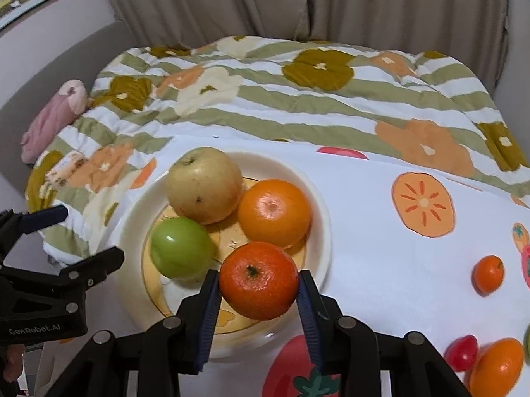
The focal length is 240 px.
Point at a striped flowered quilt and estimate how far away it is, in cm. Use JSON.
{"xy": [394, 106], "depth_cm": 53.0}
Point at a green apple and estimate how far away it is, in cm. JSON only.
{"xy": [181, 245], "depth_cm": 16.6}
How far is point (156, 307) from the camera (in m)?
0.190
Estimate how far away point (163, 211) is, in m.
0.246
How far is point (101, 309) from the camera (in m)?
0.202
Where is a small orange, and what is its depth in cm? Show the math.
Position in the image: (274, 209)
Edge pixels: (239, 203), (311, 221)
Size in pixels = √((311 − 239)² + (221 − 203)²) = 74 px
Physical size ≈ 5.7 cm
Depth = focal length × physical size / size in pixels = 240 × 5.7 / 74 = 18.5 cm
